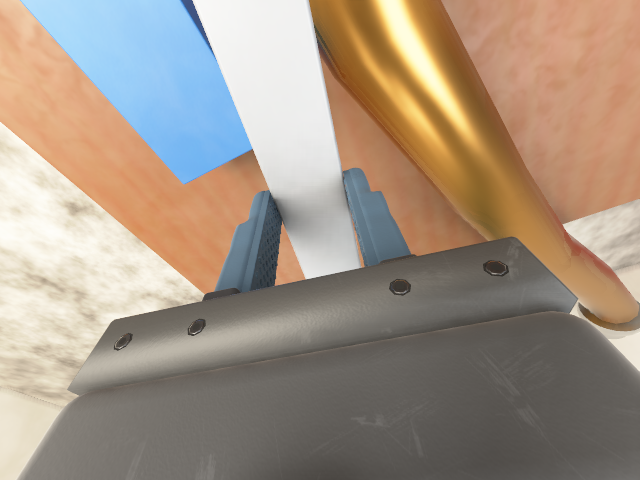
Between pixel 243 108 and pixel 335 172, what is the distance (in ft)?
0.168

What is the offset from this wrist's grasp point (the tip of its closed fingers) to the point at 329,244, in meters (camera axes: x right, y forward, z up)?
(0.011, 0.014, -0.028)

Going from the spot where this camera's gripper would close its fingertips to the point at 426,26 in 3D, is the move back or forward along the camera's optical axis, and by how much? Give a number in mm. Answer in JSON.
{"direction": "forward", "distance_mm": 66}

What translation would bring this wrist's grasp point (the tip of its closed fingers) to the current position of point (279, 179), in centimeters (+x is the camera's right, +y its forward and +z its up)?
(-1.6, -1.5, 0.6)

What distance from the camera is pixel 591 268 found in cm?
56.9

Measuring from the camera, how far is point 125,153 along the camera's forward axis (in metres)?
0.432

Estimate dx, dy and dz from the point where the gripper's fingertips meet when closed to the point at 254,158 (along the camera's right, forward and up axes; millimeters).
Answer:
(-106, 297, 113)

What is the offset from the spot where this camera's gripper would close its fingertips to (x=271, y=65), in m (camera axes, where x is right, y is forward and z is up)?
(-0.014, -0.046, 0.044)

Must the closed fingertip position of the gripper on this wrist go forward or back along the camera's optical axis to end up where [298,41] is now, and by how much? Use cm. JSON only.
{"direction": "back", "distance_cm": 5.0}

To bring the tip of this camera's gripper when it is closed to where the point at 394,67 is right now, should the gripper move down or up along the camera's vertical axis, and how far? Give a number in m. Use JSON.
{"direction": "up", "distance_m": 0.126}

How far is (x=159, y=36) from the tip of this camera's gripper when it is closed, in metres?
0.253

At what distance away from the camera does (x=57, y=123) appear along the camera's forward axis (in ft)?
1.310

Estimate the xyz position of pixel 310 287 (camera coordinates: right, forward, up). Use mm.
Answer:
(-2, 66, -12)

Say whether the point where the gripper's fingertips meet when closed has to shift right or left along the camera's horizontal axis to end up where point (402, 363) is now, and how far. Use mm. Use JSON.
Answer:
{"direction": "right", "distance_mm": 20}

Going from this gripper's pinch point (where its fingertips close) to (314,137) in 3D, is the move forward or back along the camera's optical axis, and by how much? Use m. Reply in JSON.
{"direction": "back", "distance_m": 0.027}

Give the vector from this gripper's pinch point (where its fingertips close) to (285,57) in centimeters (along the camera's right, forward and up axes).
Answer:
(-0.8, -4.7, 4.6)

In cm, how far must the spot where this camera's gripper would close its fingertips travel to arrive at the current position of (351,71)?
16.3

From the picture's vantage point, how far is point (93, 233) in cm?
157.7

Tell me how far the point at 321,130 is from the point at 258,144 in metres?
0.030

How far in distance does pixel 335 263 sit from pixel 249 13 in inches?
5.17
